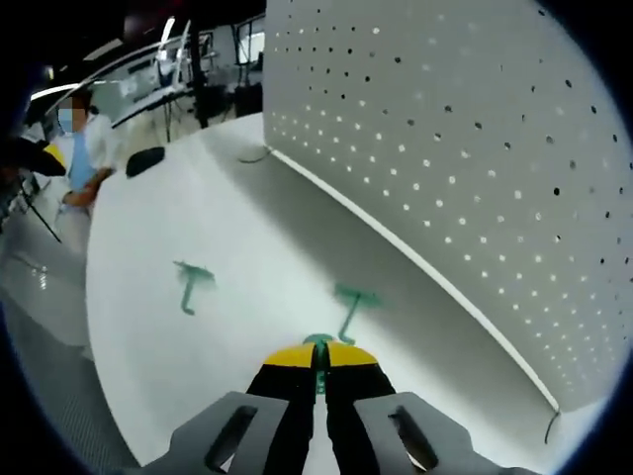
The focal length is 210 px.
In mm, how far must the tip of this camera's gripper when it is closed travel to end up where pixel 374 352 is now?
52

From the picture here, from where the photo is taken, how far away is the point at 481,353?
0.481 ft

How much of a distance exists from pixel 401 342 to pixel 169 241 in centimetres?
26.2

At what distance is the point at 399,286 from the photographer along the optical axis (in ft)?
0.63

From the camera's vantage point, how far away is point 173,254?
188 millimetres

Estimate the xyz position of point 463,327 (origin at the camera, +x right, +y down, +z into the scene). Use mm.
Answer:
(146, 84, 166)

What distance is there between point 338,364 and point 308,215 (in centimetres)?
18.4

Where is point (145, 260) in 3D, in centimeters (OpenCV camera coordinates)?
(-19.8, 1.8, 17.7)

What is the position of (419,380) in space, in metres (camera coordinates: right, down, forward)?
(0.084, 0.115, 0.135)

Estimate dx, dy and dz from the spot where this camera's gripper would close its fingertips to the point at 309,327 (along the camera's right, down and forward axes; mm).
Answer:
(-20, 12, 34)

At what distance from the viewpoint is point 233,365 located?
133mm

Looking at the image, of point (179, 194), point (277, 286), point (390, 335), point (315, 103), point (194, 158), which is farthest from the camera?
point (194, 158)

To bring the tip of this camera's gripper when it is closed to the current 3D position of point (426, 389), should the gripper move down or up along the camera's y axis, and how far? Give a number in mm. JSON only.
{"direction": "down", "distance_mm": 67}

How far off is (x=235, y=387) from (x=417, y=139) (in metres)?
0.24

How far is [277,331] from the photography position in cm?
15.6

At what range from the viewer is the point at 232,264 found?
190 millimetres

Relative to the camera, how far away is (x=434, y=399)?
0.12 meters

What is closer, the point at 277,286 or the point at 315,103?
the point at 277,286

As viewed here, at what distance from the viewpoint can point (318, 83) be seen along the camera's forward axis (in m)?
0.18

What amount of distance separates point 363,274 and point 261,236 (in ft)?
0.36

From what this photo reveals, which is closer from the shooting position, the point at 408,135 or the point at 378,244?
the point at 408,135

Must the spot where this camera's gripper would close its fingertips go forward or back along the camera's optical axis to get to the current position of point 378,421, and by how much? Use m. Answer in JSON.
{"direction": "back", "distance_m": 0.084}

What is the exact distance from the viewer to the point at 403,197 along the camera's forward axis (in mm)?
188

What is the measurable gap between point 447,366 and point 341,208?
0.21m

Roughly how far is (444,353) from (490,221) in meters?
0.12

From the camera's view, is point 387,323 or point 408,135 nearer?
point 408,135

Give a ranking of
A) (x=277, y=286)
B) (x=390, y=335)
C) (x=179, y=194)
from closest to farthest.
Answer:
(x=390, y=335) < (x=277, y=286) < (x=179, y=194)
